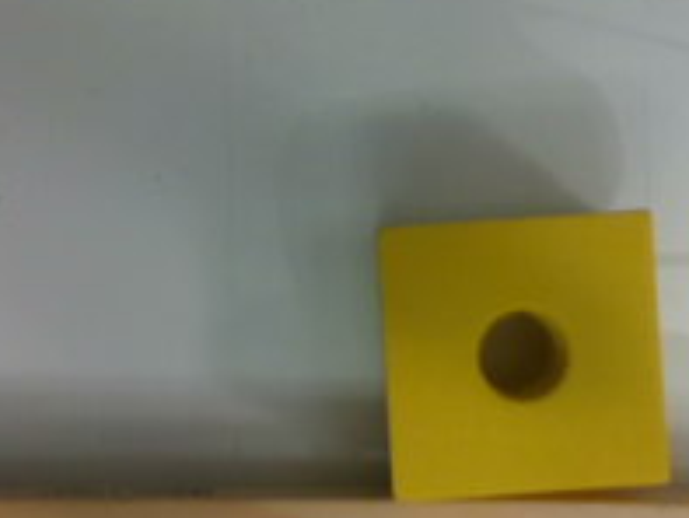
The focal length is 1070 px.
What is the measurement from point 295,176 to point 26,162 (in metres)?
0.054

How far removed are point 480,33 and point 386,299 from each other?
65mm

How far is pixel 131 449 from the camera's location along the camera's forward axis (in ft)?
0.730

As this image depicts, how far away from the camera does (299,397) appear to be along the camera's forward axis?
0.222m

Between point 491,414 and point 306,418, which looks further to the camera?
point 306,418

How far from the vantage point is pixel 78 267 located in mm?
223

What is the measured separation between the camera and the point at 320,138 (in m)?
0.222

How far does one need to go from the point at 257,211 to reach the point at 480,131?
0.049 m

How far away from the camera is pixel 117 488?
221 mm

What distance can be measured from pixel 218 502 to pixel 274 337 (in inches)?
1.43

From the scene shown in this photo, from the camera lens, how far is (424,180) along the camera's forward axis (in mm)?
222

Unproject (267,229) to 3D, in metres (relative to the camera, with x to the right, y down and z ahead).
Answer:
(-0.016, -0.006, 0.222)

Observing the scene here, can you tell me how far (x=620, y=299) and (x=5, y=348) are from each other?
12.3 centimetres

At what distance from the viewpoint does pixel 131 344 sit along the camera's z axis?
22.3 centimetres

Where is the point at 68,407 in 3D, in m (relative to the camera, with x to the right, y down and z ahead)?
(-0.056, 0.030, 0.223)

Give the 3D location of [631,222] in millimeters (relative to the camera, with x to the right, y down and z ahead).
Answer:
(52, -7, 191)

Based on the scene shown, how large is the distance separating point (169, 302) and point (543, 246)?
7.9 centimetres

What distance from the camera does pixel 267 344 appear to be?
0.222 meters

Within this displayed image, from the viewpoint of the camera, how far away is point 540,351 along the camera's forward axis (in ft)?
0.686

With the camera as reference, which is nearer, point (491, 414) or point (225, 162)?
point (491, 414)
